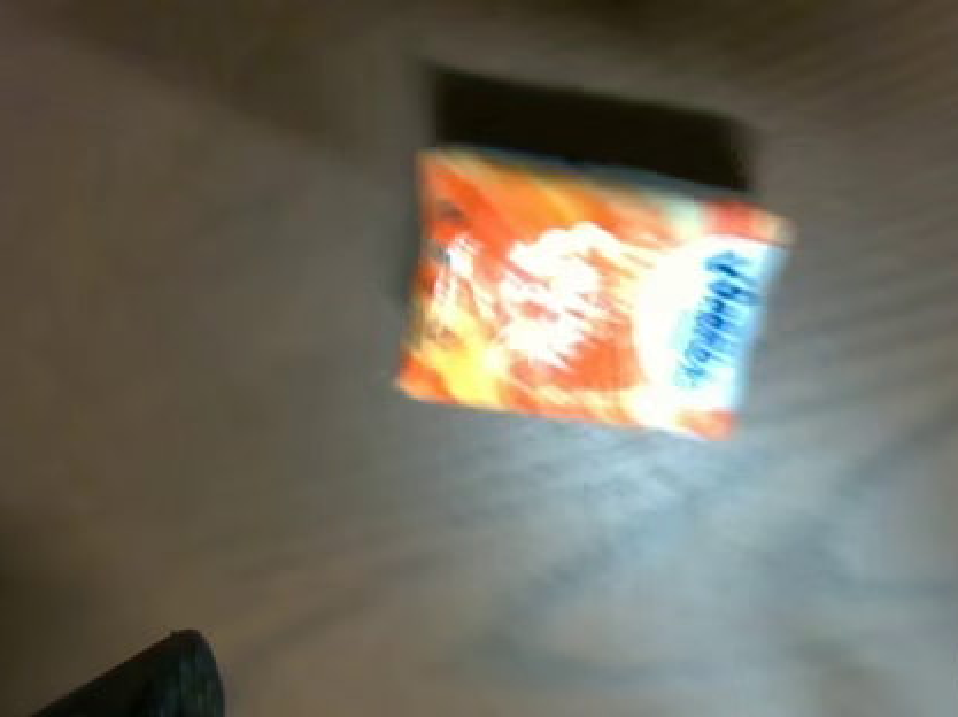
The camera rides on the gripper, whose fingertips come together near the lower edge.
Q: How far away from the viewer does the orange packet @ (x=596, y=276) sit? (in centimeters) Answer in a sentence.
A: The camera sees the orange packet @ (x=596, y=276) at a depth of 15.2 cm.
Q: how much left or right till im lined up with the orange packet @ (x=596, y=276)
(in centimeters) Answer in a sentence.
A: Seen from the wrist camera, the orange packet @ (x=596, y=276) is offset from the fingertips by 0.4 cm to the right.
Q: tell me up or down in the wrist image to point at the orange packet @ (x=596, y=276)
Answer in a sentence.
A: In image space, the end effector points at the orange packet @ (x=596, y=276) after moving up.
